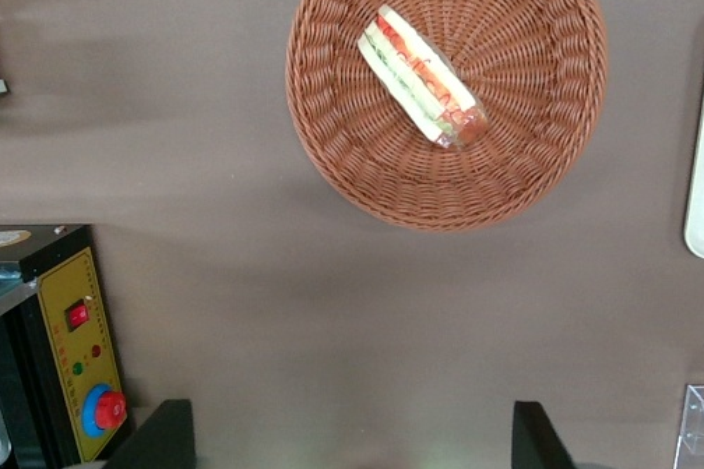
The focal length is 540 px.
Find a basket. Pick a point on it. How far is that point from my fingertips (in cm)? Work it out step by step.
Where the fingertips would meet: pixel (357, 409), depth ≈ 16.3 cm
Basket: pixel (532, 158), depth ≈ 54.3 cm
Forward = object depth − fingertip depth = 54.3 − 16.3 = 38.0 cm
Right of the fingertips ≈ 14.8 cm
Down from the fingertips ≈ -13.0 cm
Total distance = √(forward² + right² + down²) = √(38.0² + 14.8² + (-13.0)²) = 42.8 cm
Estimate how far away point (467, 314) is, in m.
0.633
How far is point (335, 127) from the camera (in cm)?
54.5
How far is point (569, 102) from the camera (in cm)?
51.9
